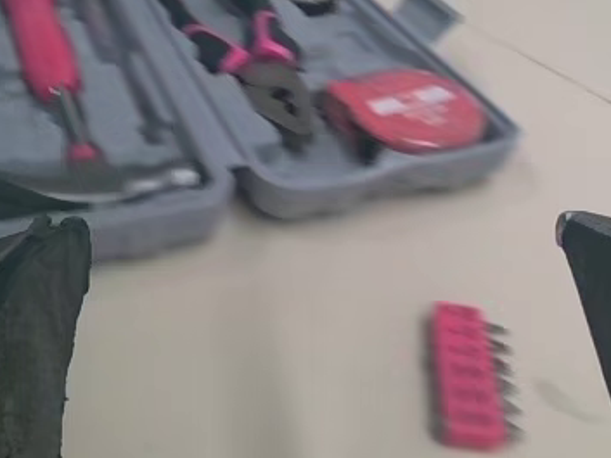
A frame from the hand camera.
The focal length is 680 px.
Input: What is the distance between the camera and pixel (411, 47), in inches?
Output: About 13.1 inches from the camera.
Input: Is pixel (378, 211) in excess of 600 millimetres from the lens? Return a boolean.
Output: false
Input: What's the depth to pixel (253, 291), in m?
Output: I'd say 0.231 metres.
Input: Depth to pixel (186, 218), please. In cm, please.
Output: 22.9 centimetres or so.
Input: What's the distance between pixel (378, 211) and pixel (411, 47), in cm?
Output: Just about 10.8 centimetres.
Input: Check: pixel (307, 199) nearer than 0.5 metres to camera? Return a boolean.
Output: true
